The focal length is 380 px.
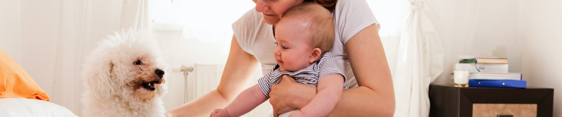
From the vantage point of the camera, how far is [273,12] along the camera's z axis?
3.59ft

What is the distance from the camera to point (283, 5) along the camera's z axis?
3.54ft

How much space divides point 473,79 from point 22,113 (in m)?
2.49

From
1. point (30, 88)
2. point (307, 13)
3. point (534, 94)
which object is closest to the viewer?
point (307, 13)

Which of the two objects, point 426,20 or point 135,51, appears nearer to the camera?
point 135,51

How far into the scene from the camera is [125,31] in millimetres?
2523

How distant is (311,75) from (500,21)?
2.61 metres

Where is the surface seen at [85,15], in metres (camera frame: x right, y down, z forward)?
(-1.31, -0.29, 2.55)

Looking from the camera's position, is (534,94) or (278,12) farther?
(534,94)

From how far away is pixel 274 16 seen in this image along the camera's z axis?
44.2 inches

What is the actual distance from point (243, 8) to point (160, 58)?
185cm

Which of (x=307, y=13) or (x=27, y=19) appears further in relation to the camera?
(x=27, y=19)

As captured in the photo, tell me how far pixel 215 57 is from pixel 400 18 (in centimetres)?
141

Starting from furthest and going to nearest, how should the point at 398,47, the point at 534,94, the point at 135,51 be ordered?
the point at 398,47, the point at 534,94, the point at 135,51

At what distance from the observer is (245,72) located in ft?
4.72

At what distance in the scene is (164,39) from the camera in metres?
2.66

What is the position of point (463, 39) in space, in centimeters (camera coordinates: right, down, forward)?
(141, -15, 293)

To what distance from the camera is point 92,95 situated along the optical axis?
795 millimetres

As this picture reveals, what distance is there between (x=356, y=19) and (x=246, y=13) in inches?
18.1

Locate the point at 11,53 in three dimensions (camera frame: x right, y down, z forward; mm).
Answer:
(-1771, -32, 2498)

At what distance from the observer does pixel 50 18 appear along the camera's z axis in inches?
101

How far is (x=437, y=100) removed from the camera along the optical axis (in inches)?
107

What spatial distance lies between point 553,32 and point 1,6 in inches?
141
